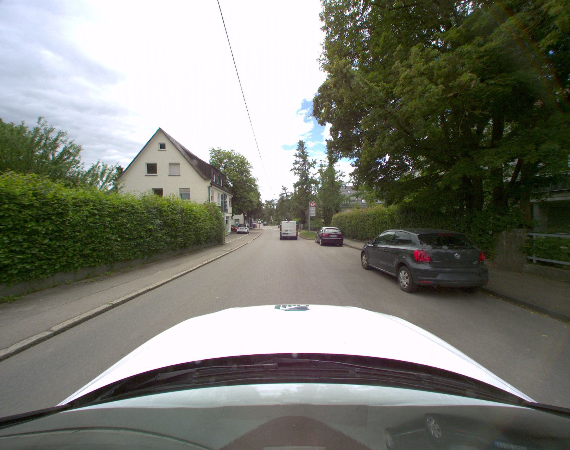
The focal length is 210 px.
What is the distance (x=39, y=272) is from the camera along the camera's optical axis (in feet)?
15.6

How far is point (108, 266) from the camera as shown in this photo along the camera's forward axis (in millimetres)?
6603

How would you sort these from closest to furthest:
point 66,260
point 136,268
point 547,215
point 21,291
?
point 21,291 → point 66,260 → point 136,268 → point 547,215

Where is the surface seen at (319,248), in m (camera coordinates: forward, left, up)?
(13.45, -1.90, -1.57)

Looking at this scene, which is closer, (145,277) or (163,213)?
(145,277)

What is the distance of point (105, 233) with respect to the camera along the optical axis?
629 centimetres

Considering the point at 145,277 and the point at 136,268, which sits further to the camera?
the point at 136,268

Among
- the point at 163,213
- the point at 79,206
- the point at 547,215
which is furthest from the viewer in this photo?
the point at 547,215

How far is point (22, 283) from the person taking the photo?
14.7 ft

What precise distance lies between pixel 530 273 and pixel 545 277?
0.35 meters

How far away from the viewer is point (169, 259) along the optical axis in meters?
9.35

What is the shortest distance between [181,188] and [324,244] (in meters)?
17.0

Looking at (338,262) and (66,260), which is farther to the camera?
(338,262)

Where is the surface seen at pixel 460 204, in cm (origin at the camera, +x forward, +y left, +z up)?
(837, -674, 76)

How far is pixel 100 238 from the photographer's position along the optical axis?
615 cm

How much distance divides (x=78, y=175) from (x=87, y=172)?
2.28 feet

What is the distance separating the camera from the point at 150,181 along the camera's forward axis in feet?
75.9

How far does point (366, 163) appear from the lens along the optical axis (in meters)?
6.25

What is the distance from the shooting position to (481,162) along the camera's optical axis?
198 inches

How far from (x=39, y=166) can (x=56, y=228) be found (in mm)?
12960

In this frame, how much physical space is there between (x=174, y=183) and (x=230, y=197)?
12718mm

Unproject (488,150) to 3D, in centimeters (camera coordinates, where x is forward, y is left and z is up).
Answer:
(525, -491, 178)

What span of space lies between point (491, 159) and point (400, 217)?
678cm
